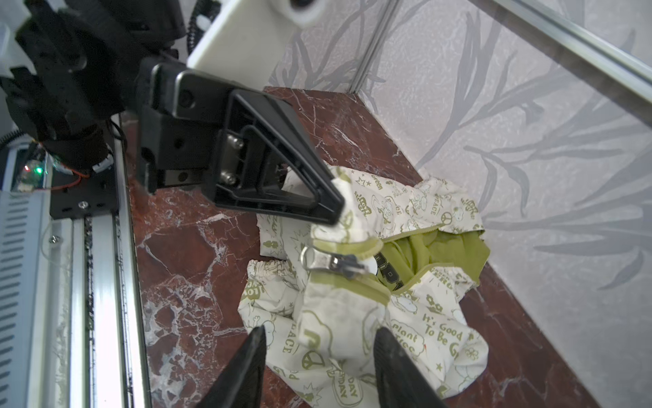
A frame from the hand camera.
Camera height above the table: 361 mm.
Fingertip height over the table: 262 mm.
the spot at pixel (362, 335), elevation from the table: 254 mm.
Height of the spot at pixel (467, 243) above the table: 22 mm.
